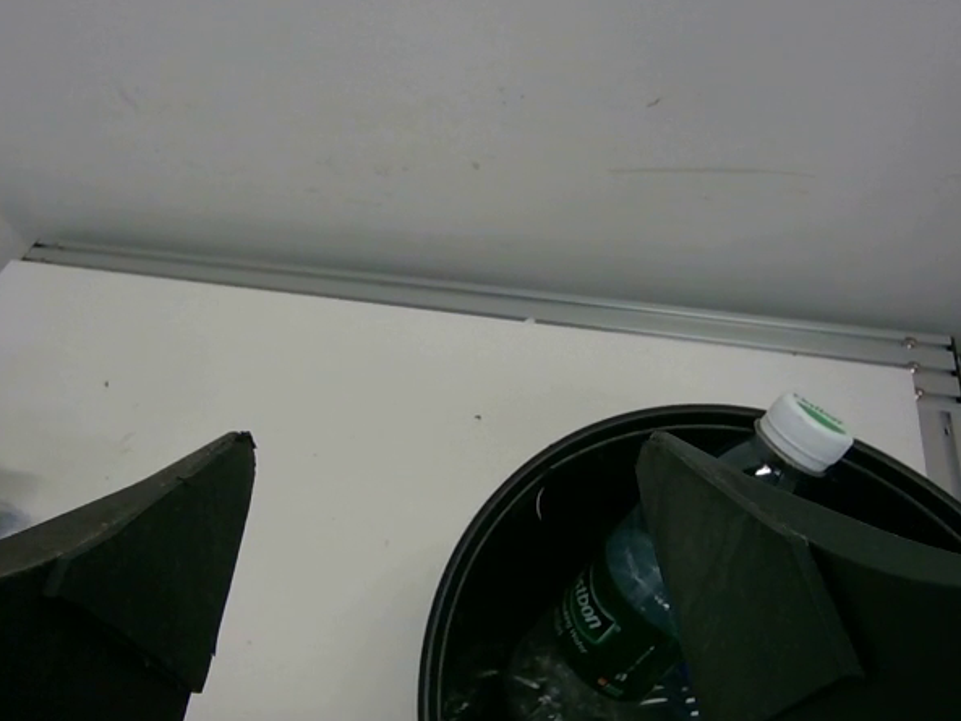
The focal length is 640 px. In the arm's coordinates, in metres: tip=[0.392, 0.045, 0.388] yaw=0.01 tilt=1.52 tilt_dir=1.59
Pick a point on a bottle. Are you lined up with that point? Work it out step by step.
Bottle: pixel (602, 648)
Spot straight below the gripper: (525, 675)
Error right in the picture ≈ 0.041 m
Error up in the picture ≈ 0.000 m
Picture right, in the arm's axes = (cos(yaw), sin(yaw)) = (cos(0.01), sin(0.01)) = (1.000, 0.010)
Picture up, in the arm's axes = (-sin(yaw), cos(yaw)) = (-0.010, 1.000)
Move = error right × picture right + error up × picture up = 0.041 × (1.000, 0.010) + 0.000 × (-0.010, 1.000) = (0.041, 0.000) m
Target = tip + move = (0.392, 0.045) + (0.041, 0.000) = (0.433, 0.045) m
Distance to move = √(0.041² + 0.000²) = 0.041 m
Lined up (within 0.02 m)? 0.041 ≥ 0.02, so no
